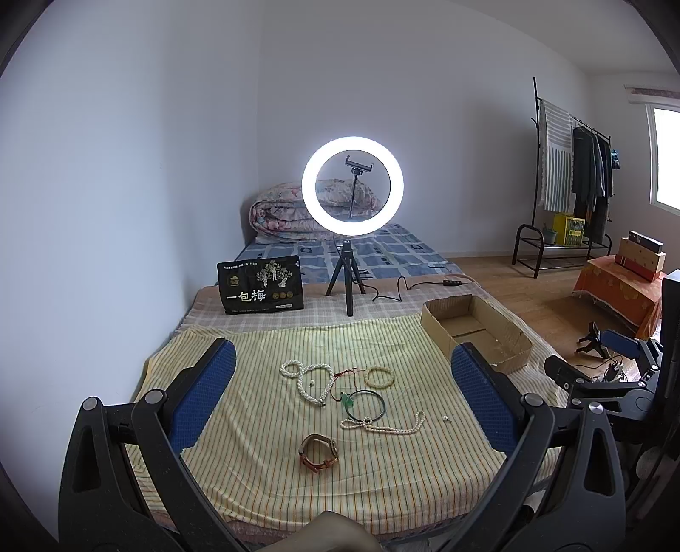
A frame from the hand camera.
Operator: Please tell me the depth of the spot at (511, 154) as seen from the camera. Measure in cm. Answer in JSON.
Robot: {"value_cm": 182.6}
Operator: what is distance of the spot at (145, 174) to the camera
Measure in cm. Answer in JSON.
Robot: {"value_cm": 46.2}
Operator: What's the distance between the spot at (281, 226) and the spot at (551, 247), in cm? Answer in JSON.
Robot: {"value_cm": 212.0}
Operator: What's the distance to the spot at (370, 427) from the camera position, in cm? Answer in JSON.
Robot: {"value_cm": 36.6}
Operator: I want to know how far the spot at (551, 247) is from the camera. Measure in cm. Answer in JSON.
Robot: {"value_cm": 167.6}
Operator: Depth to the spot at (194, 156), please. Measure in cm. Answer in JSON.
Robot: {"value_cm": 72.5}
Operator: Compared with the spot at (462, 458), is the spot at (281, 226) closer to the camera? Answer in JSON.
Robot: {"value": false}
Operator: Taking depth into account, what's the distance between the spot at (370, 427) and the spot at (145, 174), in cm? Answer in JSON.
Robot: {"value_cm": 70.6}
